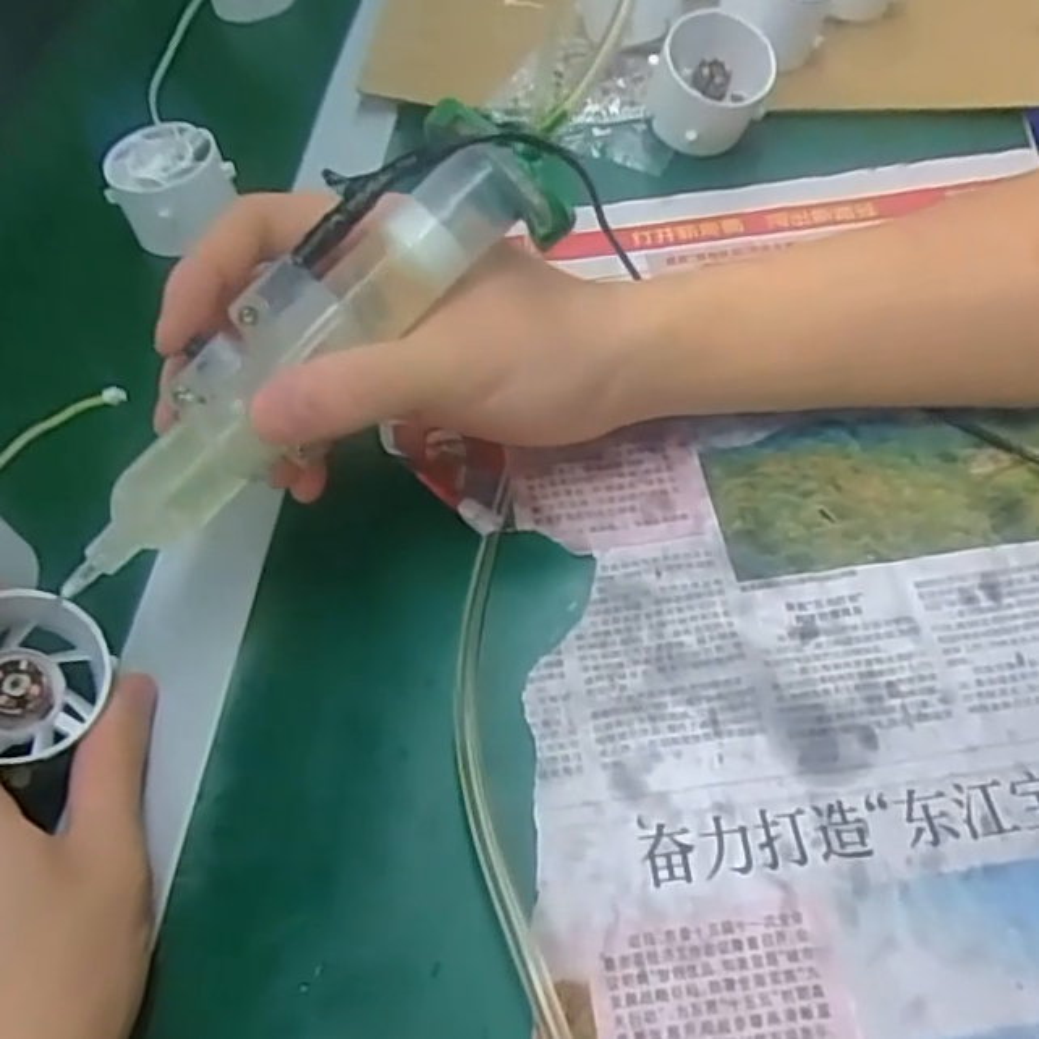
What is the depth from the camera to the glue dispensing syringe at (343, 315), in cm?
26.9
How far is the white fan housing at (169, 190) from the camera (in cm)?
44.0
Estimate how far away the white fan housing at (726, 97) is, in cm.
43.4
